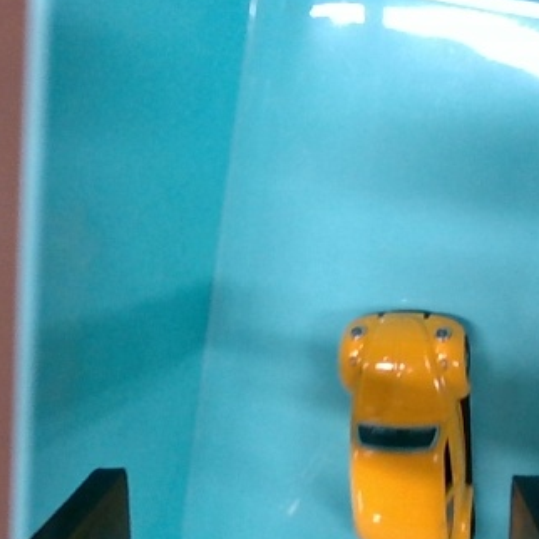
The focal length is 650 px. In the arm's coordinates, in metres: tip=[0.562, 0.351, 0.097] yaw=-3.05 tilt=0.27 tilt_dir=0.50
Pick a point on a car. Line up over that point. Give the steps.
Car: pixel (407, 436)
Where the gripper would land: (382, 403)
Error right in the image ≈ 0.010 m
Error up in the image ≈ -0.010 m
Image right, in the arm's axes = (cos(yaw), sin(yaw)) = (cos(-3.05), sin(-3.05)) = (-0.996, -0.091)
Image up, in the arm's axes = (-sin(yaw), cos(yaw)) = (0.091, -0.996)
Move = error right * image right + error up * image up = 0.010 * (-0.996, -0.091) + (-0.010) * (0.091, -0.996) = (-0.011, 0.009) m
New position = tip + move = (0.562, 0.351) + (-0.011, 0.009) = (0.551, 0.360) m
Distance to move = sqrt((-0.011)^2 + 0.009^2) = 0.014 m
Lined up already (within 0.02 m)? 0.014 < 0.02, so yes
